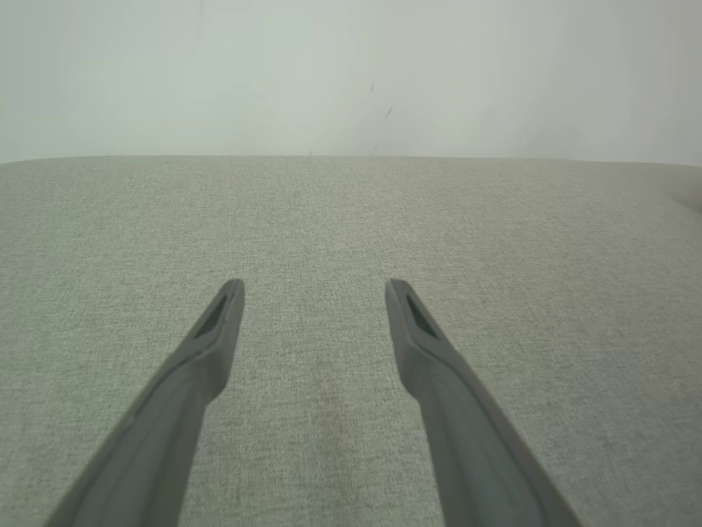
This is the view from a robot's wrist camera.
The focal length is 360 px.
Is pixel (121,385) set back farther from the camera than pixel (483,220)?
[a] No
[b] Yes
[a] No
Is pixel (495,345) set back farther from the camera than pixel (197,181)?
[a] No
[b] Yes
[a] No
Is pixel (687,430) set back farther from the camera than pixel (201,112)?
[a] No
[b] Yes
[a] No
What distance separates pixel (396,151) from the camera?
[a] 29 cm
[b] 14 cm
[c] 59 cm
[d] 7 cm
[c] 59 cm
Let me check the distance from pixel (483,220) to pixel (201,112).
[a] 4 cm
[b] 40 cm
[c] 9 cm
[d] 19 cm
[b] 40 cm
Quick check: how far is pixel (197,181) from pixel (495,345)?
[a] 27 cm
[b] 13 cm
[a] 27 cm
